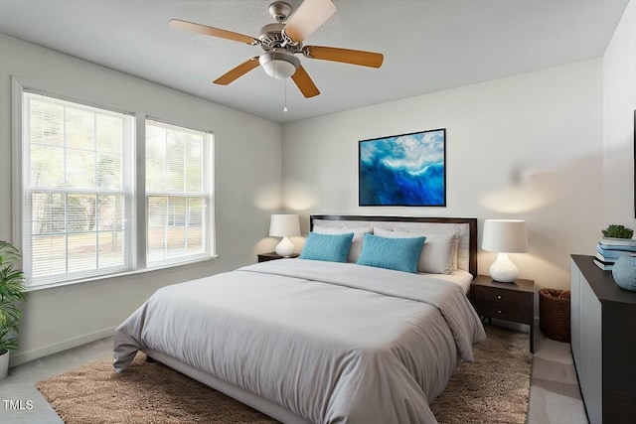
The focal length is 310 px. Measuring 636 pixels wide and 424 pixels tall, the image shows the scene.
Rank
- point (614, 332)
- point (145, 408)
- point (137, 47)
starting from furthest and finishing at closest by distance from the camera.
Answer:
1. point (137, 47)
2. point (145, 408)
3. point (614, 332)

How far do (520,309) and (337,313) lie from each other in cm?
186

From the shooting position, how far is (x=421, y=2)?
201 centimetres

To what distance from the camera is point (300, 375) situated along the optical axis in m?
1.55

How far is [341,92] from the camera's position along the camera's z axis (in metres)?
3.66

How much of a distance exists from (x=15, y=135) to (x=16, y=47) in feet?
2.30

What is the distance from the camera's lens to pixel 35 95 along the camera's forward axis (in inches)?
103

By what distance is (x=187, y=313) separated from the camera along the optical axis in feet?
6.88

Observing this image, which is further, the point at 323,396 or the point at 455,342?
the point at 455,342

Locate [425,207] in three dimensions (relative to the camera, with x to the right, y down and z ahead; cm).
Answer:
(129, -6, 374)

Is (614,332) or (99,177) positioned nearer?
(614,332)

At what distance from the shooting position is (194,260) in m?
3.81

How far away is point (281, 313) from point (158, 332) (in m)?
1.02

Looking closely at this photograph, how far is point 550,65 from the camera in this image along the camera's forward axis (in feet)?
9.64

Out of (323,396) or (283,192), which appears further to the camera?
(283,192)

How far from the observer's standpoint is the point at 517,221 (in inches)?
113

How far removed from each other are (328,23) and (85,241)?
113 inches

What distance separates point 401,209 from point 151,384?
10.1 feet

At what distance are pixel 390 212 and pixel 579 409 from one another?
8.29 feet

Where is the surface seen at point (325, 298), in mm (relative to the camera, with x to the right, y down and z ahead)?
(51, 589, 2137)

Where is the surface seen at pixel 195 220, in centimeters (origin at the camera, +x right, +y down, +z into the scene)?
(-153, 11, 391)

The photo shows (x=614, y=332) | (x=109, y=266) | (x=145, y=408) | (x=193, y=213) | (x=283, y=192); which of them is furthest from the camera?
(x=283, y=192)

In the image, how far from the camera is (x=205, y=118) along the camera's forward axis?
12.8 feet
